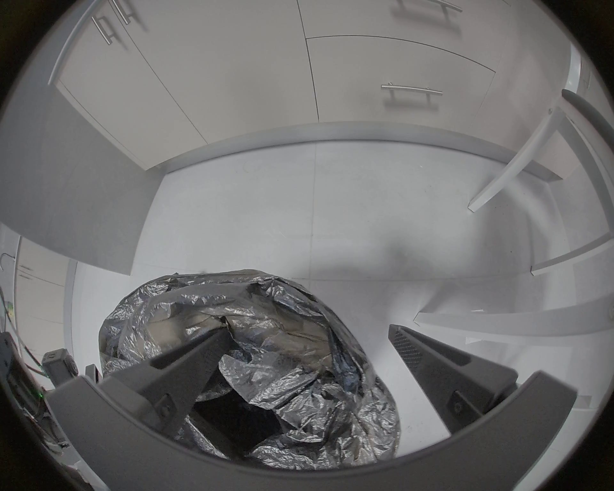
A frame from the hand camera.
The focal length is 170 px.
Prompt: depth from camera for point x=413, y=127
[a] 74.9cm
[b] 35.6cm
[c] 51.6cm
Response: b

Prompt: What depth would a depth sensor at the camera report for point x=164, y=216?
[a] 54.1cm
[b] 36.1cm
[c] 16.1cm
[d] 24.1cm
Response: a

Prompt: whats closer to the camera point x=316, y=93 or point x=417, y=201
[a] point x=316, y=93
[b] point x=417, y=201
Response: a

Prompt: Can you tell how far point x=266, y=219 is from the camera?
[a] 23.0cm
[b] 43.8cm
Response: b

